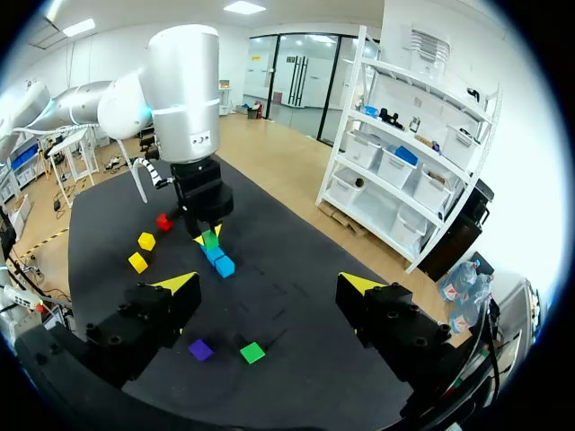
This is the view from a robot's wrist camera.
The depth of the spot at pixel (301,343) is 28.8 centimetres.
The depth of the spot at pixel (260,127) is 352.2 centimetres.
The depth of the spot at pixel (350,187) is 150.8 centimetres.
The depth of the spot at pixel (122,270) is 32.1 centimetres.
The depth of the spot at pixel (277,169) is 231.7 centimetres.
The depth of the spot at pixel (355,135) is 132.6 centimetres.
